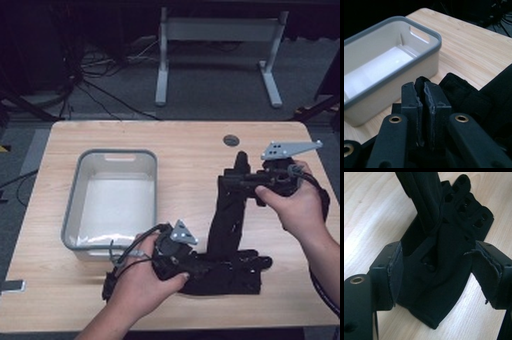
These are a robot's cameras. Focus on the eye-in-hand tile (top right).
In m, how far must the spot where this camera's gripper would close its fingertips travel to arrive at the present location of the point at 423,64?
0.20

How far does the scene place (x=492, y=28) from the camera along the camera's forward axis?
64.79 inches

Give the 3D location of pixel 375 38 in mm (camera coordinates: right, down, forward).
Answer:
(-142, -123, 392)

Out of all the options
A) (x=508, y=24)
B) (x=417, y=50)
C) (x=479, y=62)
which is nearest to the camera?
(x=479, y=62)

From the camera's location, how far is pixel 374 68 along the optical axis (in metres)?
0.40

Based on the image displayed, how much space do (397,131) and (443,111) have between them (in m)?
0.03

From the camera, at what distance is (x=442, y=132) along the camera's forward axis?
8.1 cm

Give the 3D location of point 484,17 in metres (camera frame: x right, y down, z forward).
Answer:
(0.553, -0.659, 1.584)

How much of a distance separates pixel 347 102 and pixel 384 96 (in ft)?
0.24

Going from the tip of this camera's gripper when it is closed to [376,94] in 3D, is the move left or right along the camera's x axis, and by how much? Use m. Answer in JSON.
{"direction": "left", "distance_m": 0.086}

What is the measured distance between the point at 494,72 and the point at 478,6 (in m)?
1.42

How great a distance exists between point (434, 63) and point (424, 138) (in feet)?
0.86

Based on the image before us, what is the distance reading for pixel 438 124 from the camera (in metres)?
0.08

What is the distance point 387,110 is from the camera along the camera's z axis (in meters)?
0.32

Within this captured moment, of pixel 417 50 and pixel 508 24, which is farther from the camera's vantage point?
pixel 508 24

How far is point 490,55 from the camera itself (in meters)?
0.40

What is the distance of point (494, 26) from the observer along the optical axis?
1.67 meters

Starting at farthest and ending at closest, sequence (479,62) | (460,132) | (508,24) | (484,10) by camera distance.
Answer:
(508,24) > (484,10) > (479,62) > (460,132)

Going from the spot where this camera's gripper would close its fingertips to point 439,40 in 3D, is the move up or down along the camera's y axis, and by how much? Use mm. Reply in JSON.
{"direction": "up", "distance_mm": 95}

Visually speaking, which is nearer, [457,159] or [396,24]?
[457,159]

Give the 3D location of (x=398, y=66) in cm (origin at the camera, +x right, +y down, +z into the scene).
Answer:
(-8.0, -4.7, 39.8)

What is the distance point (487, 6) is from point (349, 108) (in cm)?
162.7

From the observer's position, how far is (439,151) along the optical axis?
83 millimetres

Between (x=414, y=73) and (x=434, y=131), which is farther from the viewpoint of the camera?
(x=414, y=73)

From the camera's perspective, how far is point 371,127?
293 mm

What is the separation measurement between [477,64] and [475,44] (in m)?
0.08

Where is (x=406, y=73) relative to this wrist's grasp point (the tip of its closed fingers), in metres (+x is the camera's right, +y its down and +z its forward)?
(-0.035, -0.028, 0.174)
